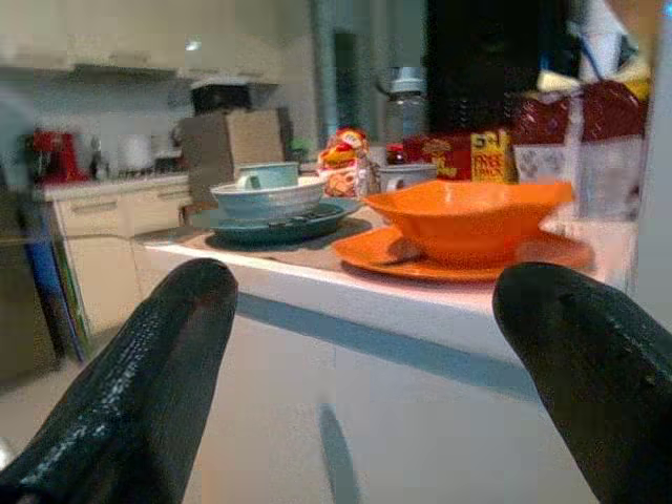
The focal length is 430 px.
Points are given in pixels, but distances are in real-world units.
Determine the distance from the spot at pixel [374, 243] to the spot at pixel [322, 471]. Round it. 26 cm
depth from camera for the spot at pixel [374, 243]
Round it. 46 cm
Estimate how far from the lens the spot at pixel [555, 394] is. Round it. 8 cm
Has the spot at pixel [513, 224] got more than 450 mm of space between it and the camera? No
